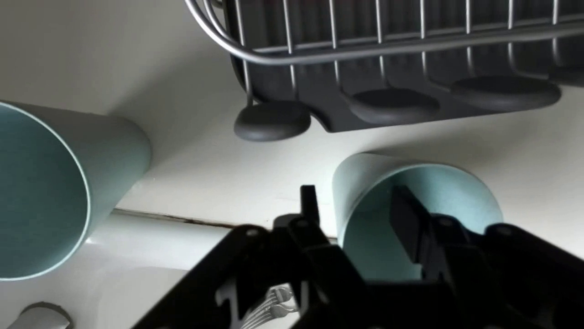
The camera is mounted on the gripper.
How far apart, point to point, are the surface at (492, 112) and the surface at (44, 79)?
a. 36.4 centimeters b. 77.3 centimeters
a
Compared with the surface at (180, 155), is the surface at (218, 249) closer to the camera?
a. No b. Yes
b
In this image, which is closer: the surface at (44, 79) or the surface at (91, 293)?
a. the surface at (91, 293) b. the surface at (44, 79)
b
Measure the surface at (180, 155) to the surface at (218, 249), straight line.
a. 19.1 centimeters b. 4.2 centimeters c. 9.0 centimeters
a
